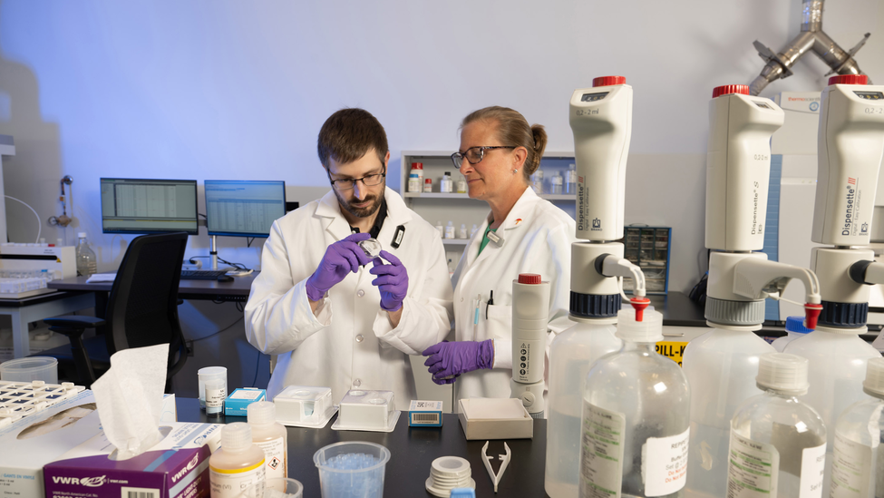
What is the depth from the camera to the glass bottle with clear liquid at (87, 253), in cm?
356.8
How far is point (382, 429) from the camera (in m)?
1.043
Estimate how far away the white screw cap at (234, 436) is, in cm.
65.9
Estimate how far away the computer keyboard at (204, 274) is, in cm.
317.0
